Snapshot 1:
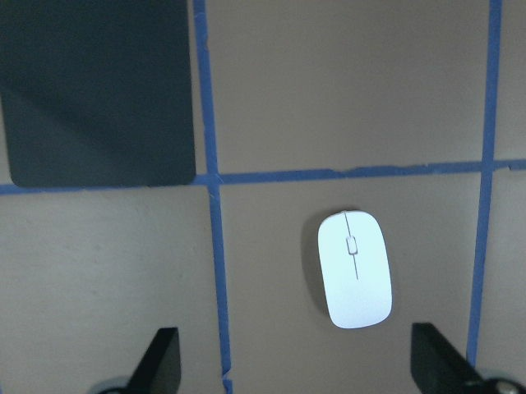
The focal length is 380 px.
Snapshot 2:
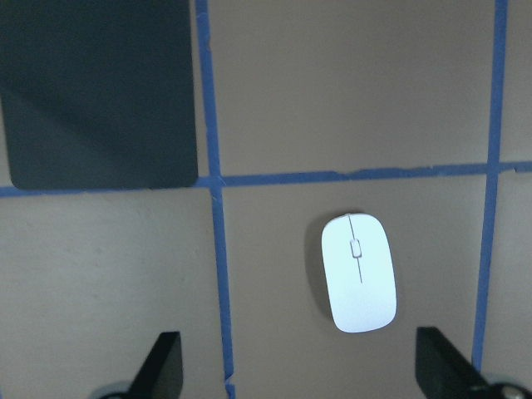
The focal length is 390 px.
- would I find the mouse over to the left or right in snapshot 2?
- right
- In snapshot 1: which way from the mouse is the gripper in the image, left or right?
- left
